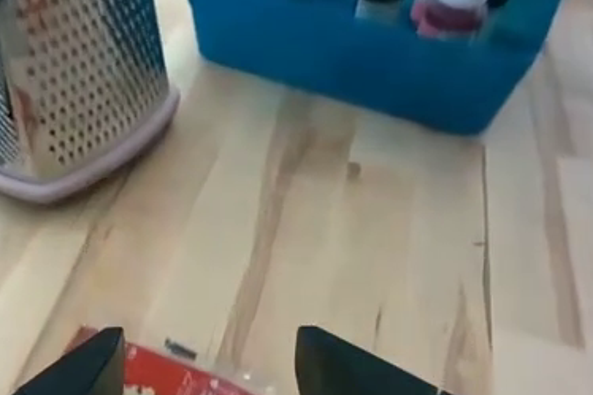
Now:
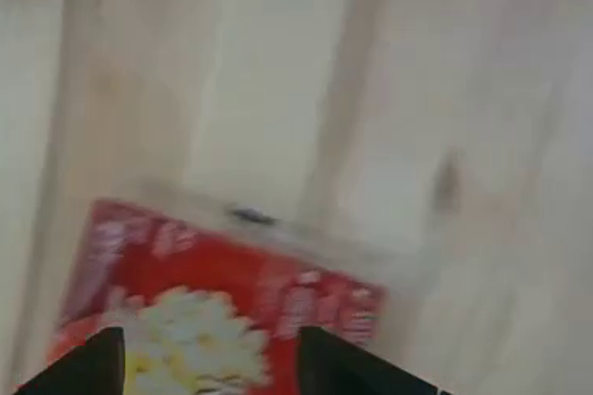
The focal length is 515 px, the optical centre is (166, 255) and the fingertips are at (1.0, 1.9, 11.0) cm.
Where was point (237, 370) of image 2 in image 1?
out of view
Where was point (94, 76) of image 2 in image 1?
[94, 271]
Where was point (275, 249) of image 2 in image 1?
[192, 365]
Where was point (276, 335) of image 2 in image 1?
out of view
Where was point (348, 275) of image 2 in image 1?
[242, 388]
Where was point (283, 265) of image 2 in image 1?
[197, 376]
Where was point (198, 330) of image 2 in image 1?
out of view
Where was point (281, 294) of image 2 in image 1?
out of view
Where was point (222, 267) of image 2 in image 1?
[153, 373]
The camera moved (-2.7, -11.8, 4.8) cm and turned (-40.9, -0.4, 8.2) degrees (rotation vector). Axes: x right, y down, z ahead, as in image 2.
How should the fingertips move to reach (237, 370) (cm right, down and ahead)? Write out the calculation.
In image 1: out of view, so can't triangulate
Depth by eye ≈ 17.0 cm
Right of the camera = (x - centre x) × depth / focal length = (237 - 166) × 17.0 / 515 = 2.3 cm
Down from the camera = (y - centre y) × depth / focal length = (370 - 255) × 17.0 / 515 = 3.8 cm
From the fingertips = (right, down, depth) - fingertips = (2.3, 3.8, 17.0) - (1.0, 1.9, 11.0) = (1.3, 1.9, 6.0) cm
If I closed now, would that point be between the fingertips? no
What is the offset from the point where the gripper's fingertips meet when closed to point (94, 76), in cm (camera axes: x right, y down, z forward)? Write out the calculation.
In image 1: (94, 271)
Lens distortion: small
Corrected for the turn = (94, 271) rotated by (40.9, 0.4, -8.2) degrees = (50, -147)
Parallax in y = -147 - 76 = -223 px
Pixels from centre = -147 - 255 = -402 px
Depth = (focal length × move down - pixels from centre × move ahead) / parallax = (515 × (-11.8) - (-402) × 4.8) / (-223) = (-6077 - (-1929.6)) / (-223) = -4147.4 / (-223) = 18.6 cm
Right of the camera = (x - centre x) × depth / focal length = (94 - 166) × 18.6 / 515 = -2.6 cm
Down from the camera = (y - centre y) × depth / focal length = (76 - 255) × 18.6 / 515 = -6.5 cm
From the fingertips = (right, down, depth) - fingertips = (-2.6, -6.5, 18.6) - (1.0, 1.9, 11.0) = (-3.6, -8.4, 7.6) cm
If I closed now, would that point be between the fingertips? no
